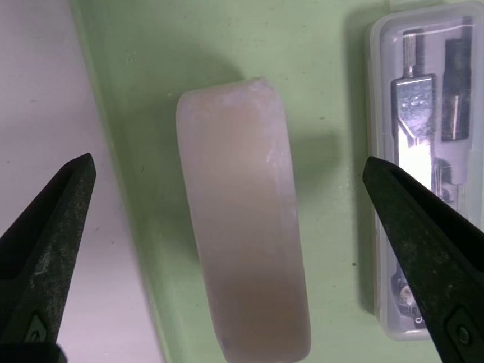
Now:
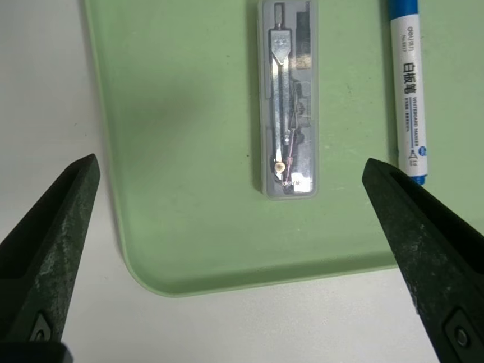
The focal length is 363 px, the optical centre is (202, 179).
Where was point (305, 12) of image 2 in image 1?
[462, 40]
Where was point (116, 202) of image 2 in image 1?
[165, 330]
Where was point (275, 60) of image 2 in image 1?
[403, 132]
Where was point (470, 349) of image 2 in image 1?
on the gripper
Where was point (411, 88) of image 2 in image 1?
out of view
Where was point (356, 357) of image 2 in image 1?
out of view
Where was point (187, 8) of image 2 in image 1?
[247, 51]
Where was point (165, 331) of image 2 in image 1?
out of view
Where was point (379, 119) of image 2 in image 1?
out of view
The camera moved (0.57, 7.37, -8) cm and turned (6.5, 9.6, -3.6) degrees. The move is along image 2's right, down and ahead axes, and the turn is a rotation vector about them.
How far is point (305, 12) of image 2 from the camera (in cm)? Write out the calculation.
Match in image 1: (462, 40)
Lens distortion: small
Corrected for the turn = (462, 40) rotated by (-6.5, -9.6, 3.6) degrees = (379, 109)
Disparity in y = 109 − 12 = 97 px
Pixels from centre = 109 − 179 = -70 px
Depth = (focal length × move down − pixels from centre × move ahead) ÷ disparity = (363 × 7.37 − (-70) × (-8)) ÷ 97 = (2675.31 − 560) ÷ 97 = 2115.31 ÷ 97 = 21.8 cm
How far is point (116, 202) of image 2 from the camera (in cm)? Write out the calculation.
Match in image 1: (165, 330)
Lens distortion: small
Corrected for the turn = (165, 330) rotated by (-6.5, -9.6, 3.6) degrees = (86, 383)
Disparity in y = 383 − 202 = 181 px
Pixels from centre = 383 − 179 = 204 px
Depth = (focal length × move down − pixels from centre × move ahead) ÷ disparity = (363 × 7.37 − 204 × (-8)) ÷ 181 = (2675.31 − (-1632)) ÷ 181 = 4307.31 ÷ 181 = 23.8 cm
